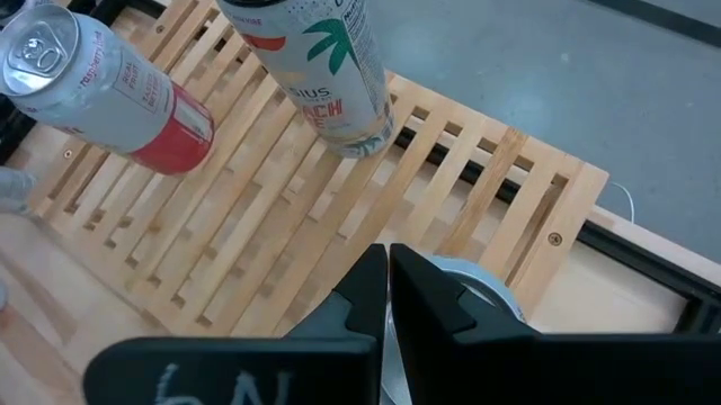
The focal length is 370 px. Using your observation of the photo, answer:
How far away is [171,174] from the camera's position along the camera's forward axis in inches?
11.52

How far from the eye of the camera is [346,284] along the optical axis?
77 millimetres

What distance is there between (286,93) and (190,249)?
0.512 ft

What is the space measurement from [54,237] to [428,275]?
2.008 ft

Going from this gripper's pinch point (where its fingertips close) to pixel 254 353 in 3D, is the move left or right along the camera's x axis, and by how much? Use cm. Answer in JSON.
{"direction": "left", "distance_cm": 2.1}

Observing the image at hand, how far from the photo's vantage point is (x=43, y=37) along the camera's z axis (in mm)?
188

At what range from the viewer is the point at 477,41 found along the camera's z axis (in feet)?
4.492

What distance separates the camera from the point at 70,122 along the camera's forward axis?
0.197m

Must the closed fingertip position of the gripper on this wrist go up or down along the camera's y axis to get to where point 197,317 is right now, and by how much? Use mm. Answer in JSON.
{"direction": "down", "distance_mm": 68}

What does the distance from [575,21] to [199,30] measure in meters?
1.444

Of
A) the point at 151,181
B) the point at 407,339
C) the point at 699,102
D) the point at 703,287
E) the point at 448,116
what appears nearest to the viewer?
the point at 407,339

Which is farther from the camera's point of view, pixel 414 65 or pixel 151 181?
pixel 414 65

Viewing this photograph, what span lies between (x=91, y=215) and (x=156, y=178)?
6.3 cm

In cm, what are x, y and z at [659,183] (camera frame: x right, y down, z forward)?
(94.6, -4.9, 113.7)

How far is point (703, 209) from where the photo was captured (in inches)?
43.20

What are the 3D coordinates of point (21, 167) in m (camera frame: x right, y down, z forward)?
(-0.507, -0.049, 0.546)

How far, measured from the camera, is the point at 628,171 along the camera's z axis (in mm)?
1161

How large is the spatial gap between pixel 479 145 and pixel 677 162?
4.200 feet

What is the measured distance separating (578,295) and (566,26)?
131.3 cm

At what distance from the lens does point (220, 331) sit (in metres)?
0.260

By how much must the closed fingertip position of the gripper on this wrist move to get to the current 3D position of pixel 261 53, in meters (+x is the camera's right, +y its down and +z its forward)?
(-0.051, -0.080, 0.044)

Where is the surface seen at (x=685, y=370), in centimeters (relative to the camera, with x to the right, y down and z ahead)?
(3.2, 1.7, 3.6)

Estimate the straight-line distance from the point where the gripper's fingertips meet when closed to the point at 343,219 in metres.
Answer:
0.157

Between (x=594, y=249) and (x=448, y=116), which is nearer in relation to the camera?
(x=448, y=116)

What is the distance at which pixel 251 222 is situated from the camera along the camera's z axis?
274 millimetres

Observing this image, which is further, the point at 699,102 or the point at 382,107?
the point at 699,102

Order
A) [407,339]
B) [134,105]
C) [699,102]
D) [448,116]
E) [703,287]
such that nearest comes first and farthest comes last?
[407,339]
[134,105]
[448,116]
[703,287]
[699,102]
